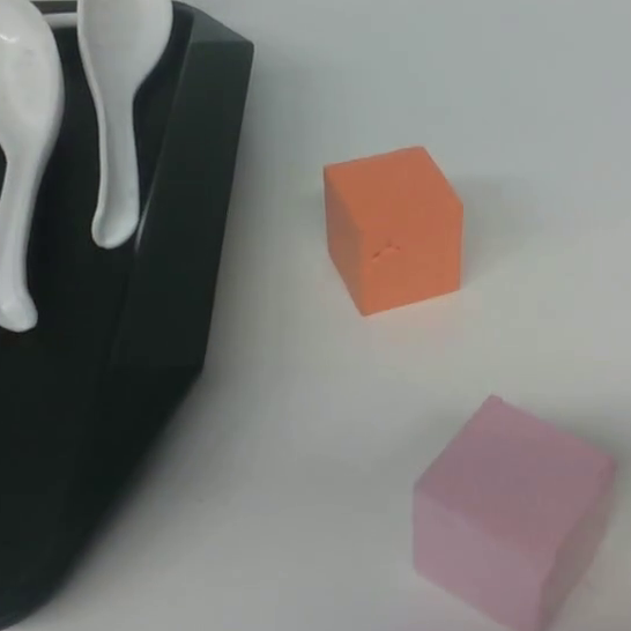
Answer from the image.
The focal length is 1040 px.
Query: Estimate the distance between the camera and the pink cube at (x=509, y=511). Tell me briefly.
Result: Maybe 223 mm.
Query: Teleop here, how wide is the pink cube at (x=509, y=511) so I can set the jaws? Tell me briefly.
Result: Maybe 44 mm.
